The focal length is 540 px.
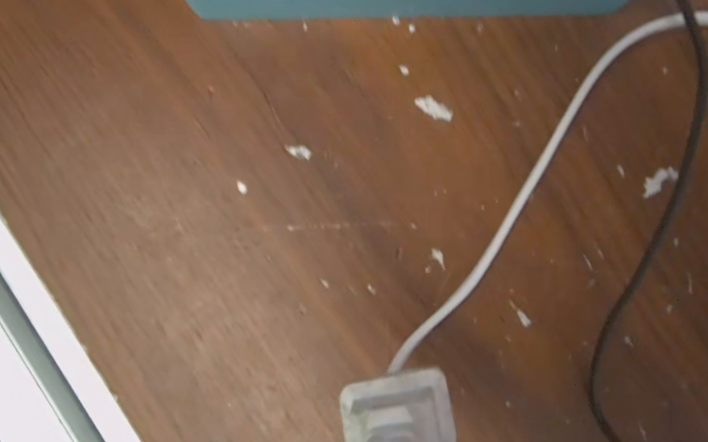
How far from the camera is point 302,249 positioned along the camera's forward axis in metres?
0.19

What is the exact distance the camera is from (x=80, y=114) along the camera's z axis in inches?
7.44

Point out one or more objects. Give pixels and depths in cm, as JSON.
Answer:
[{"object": "white plug", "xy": [397, 406], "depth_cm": 11.1}, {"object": "bench", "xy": [161, 198], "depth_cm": 18.9}]

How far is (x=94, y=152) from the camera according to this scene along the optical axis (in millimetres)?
189

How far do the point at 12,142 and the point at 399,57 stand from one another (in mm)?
138

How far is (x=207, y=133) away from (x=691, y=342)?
0.588ft

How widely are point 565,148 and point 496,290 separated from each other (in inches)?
2.05

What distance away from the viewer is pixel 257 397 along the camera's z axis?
0.19m

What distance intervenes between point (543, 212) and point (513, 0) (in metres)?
0.07

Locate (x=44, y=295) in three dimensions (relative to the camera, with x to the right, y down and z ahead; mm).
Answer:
(-106, 23, 190)

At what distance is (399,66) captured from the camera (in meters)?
0.19

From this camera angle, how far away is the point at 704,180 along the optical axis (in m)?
0.19

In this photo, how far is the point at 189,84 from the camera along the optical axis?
0.618ft

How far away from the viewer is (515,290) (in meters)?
0.19

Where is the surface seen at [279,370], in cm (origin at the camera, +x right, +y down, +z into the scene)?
(-2.5, 4.7, 18.8)
